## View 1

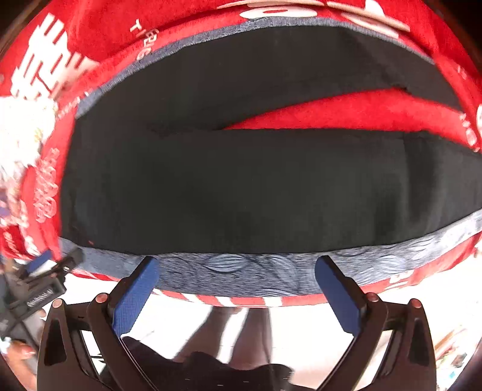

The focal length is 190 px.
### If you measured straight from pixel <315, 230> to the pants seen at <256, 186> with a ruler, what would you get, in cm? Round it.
7 cm

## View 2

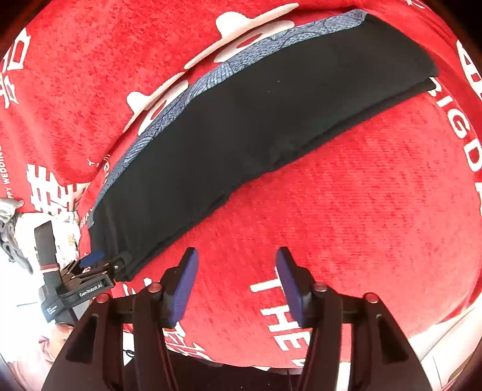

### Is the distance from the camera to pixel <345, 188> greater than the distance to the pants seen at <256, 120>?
no

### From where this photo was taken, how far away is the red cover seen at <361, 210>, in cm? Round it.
12 cm

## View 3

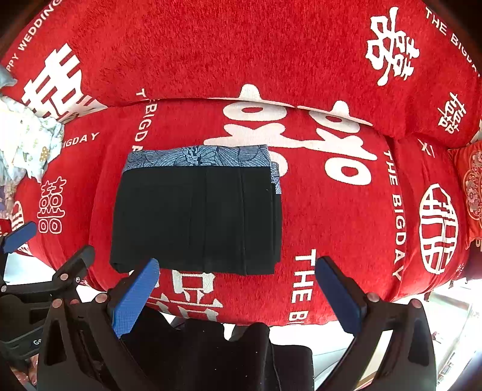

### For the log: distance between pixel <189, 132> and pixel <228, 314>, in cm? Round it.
38 cm

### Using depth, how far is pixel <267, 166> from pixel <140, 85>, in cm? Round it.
35 cm

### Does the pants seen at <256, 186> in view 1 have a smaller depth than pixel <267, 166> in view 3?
yes

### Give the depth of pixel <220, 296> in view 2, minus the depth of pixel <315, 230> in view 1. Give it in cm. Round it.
3 cm

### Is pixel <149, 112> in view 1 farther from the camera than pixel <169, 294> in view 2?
yes

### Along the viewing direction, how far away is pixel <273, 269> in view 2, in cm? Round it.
15 cm

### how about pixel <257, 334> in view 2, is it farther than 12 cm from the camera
yes

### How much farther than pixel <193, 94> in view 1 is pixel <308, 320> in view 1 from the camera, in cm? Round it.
52 cm

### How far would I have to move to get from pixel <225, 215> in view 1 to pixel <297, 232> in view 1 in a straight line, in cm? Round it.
7 cm

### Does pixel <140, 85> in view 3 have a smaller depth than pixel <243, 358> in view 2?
no

